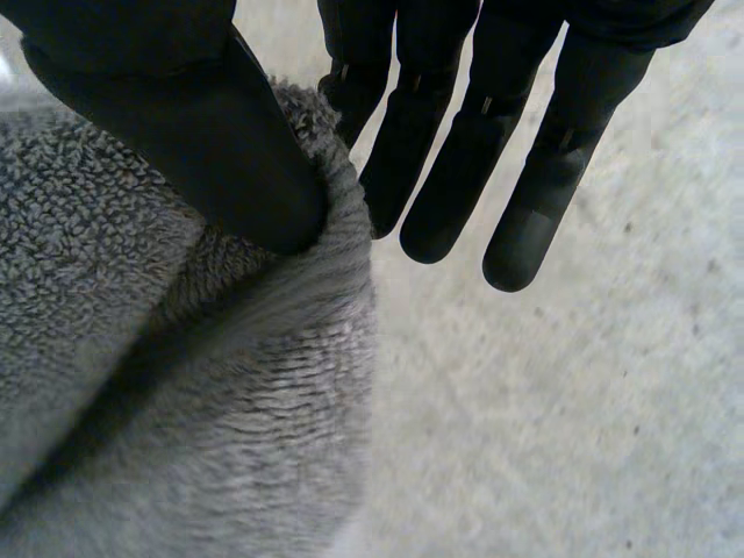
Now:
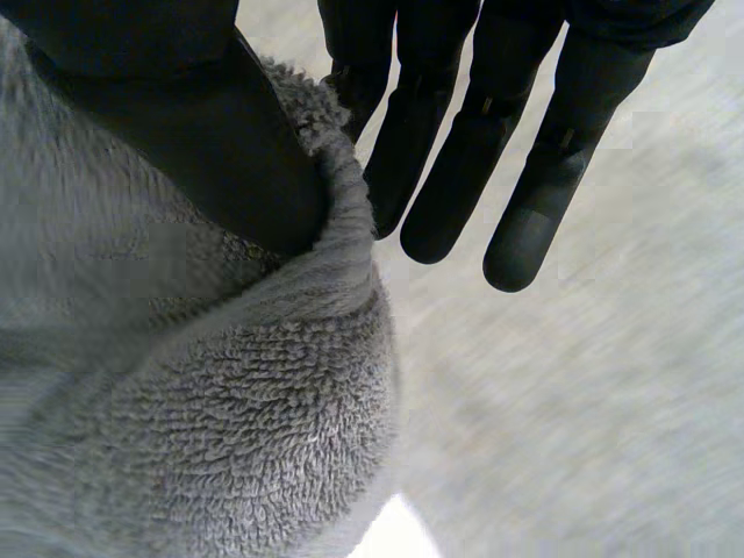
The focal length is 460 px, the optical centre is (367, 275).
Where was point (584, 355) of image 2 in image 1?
[454, 373]
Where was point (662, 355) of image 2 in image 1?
[525, 376]
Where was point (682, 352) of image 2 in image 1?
[543, 375]
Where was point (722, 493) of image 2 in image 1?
[565, 510]
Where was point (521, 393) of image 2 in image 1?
[391, 409]
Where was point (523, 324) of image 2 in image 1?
[399, 338]
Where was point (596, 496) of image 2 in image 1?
[455, 517]
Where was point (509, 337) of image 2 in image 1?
[384, 351]
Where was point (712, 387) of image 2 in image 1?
[565, 409]
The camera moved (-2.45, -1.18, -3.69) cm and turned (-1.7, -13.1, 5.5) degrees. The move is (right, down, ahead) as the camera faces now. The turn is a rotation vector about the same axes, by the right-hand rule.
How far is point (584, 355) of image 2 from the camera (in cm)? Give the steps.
Same point in image 1: (454, 373)
Lens distortion: small
Corrected for the turn = (454, 373) rotated by (1.7, 13.1, -5.5) degrees = (578, 351)
Shift in x = 578 - 584 = -6 px, too small to triangulate
Estimated depth ≈ 57.0 cm
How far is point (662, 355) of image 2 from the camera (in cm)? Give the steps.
Same point in image 1: (525, 376)
Lens distortion: small
Corrected for the turn = (525, 376) rotated by (1.7, 13.1, -5.5) degrees = (663, 350)
Shift in y = 350 - 355 = -5 px, too small to triangulate
Estimated depth ≈ 54.3 cm
